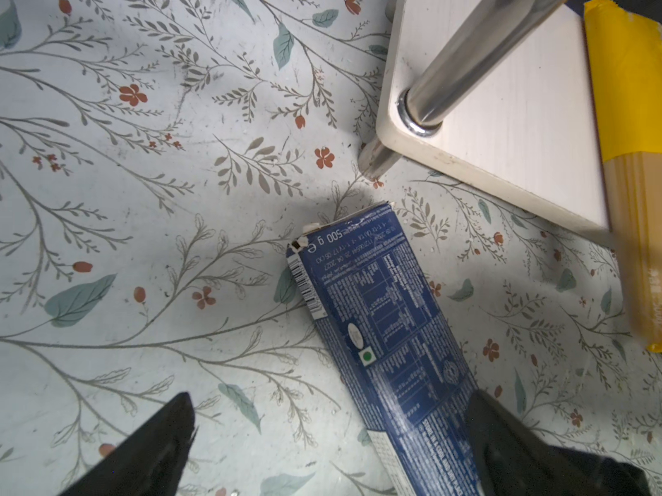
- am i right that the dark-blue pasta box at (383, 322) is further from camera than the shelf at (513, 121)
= no
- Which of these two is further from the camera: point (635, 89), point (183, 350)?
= point (635, 89)
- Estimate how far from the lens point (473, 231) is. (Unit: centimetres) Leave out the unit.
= 24.7
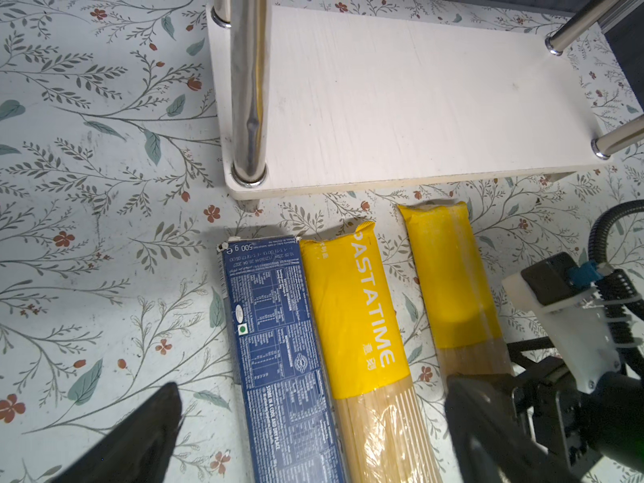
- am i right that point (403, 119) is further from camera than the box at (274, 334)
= yes
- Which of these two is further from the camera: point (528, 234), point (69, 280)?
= point (528, 234)
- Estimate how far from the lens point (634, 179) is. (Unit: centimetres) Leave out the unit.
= 48.9
